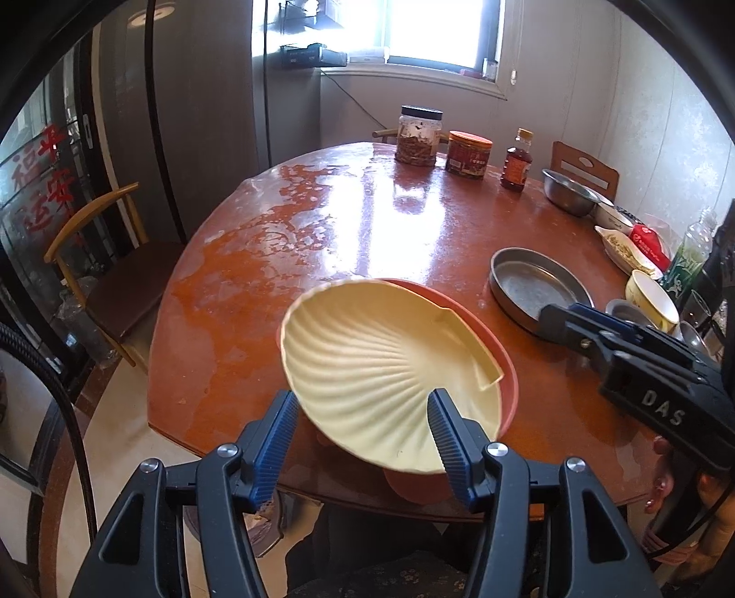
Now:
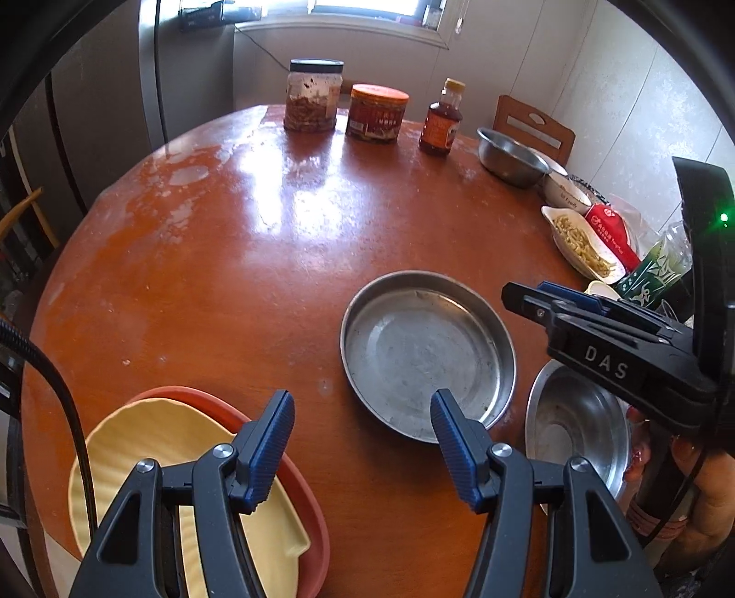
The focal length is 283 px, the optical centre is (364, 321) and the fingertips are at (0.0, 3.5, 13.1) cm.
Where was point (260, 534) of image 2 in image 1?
[456, 378]
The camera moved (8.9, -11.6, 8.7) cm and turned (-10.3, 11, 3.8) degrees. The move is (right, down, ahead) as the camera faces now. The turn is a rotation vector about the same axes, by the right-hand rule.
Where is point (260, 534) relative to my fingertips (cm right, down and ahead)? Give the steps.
Same point in image 1: (456, 378)
Lens distortion: too large to triangulate
Estimated depth ≈ 12.0 cm
Right of the camera ≈ -6.0 cm
Down from the camera ≈ 12.3 cm
From the fingertips = (right, down, depth) − fingertips = (-6.0, 12.3, 12.0) − (0.0, 3.5, 13.1) = (-6.0, 8.8, -1.1) cm
Between the fingers? no
